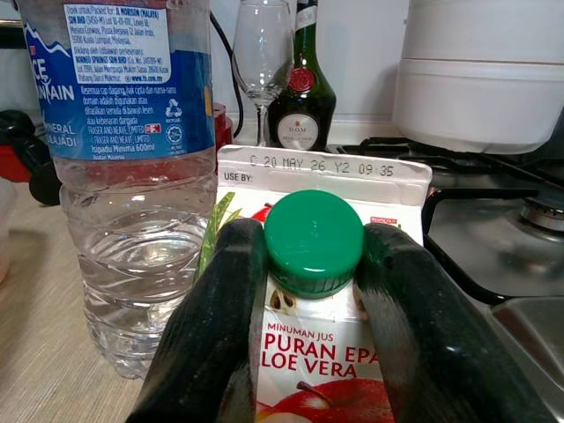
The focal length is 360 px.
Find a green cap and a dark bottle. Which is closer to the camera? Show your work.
Green cap: pixel (314, 233), depth ≈ 9.8 cm
Dark bottle: pixel (300, 115), depth ≈ 45.5 cm
Comparison: 9.8 < 45.5
Answer: green cap
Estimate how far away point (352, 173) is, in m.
0.123
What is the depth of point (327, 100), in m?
0.468
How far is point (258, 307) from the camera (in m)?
0.076
